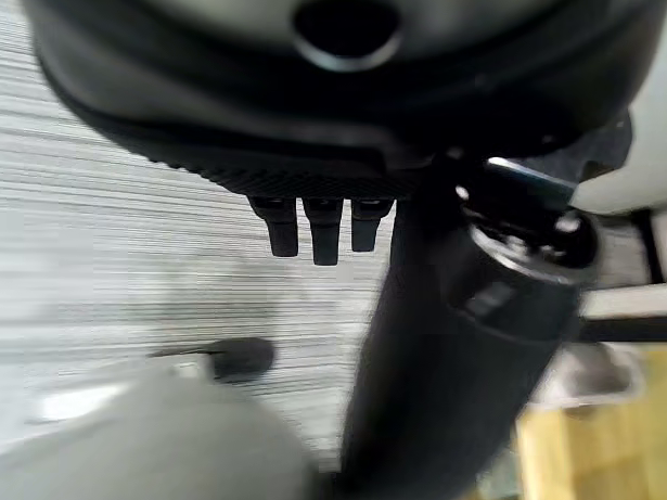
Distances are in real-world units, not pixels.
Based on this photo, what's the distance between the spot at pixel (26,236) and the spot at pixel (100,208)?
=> 9.7 centimetres
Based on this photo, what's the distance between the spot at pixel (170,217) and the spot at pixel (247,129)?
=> 53.7 centimetres
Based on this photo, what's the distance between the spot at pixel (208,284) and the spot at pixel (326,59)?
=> 53.5 centimetres
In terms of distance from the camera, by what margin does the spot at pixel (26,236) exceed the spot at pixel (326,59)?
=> 43.4 centimetres
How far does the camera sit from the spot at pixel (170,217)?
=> 53.4 centimetres
